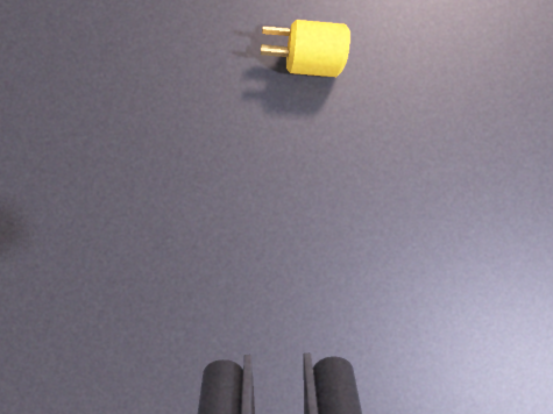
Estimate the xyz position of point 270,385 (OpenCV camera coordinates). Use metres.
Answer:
(-0.003, 0.104, 0.324)

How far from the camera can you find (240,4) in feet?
1.149

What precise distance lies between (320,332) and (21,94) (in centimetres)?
22.6

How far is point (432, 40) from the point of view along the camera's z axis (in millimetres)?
356

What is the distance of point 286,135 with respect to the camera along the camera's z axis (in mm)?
342

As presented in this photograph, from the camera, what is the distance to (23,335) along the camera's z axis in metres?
0.319

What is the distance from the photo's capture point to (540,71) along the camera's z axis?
358 mm

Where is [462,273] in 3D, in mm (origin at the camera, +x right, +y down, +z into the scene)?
(112, 40, 339)

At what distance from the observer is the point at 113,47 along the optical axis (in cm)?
34.2

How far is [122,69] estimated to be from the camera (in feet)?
1.117

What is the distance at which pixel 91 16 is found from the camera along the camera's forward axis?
34.3 centimetres

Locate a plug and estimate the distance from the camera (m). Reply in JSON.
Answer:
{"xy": [312, 47], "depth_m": 0.313}
